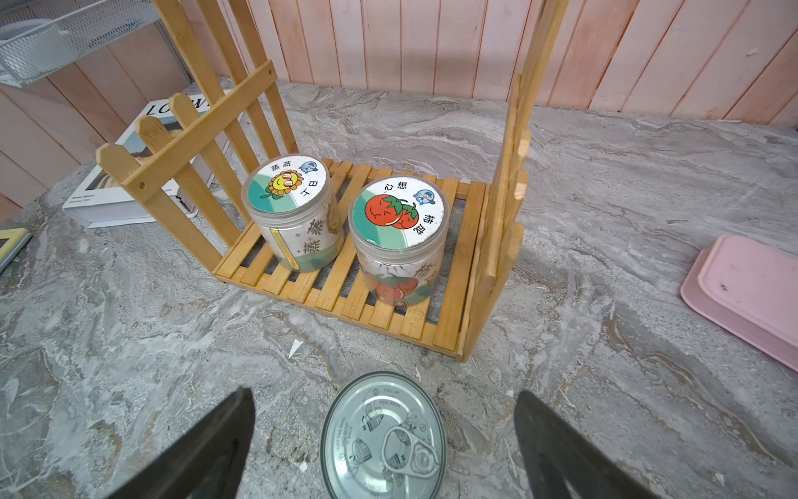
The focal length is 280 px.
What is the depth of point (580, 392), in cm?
24.1
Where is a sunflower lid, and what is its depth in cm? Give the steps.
Position in the image: (286, 184)
Edge pixels: (249, 202), (324, 165)
Span in the image = √((324 − 249)² + (202 − 165)²) = 84 px
True span ≈ 7.6 cm
Distance = focal length × true span ÷ span in the image = 280 × 7.6 ÷ 84 = 25.3 cm
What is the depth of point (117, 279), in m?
0.360
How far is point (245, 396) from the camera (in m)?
0.090
